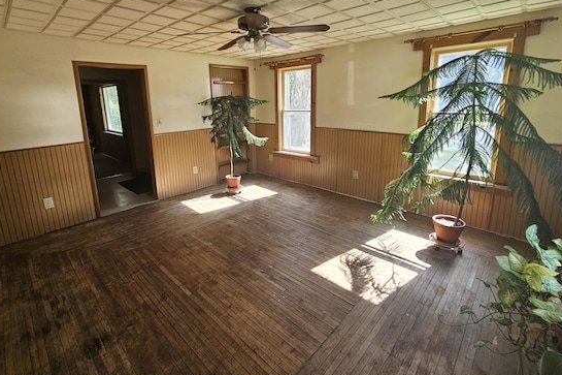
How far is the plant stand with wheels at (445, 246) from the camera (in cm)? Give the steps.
Opposite edges: (428, 237), (464, 247)
Physical span ≈ 40.8 cm
Span in pixels = sqrt((464 - 428)^2 + (247 - 237)^2) = 37 px
Focal length ≈ 260 px
Depth = focal length * physical span / span in pixels = 260 * 40.8 / 37 = 286.7 cm
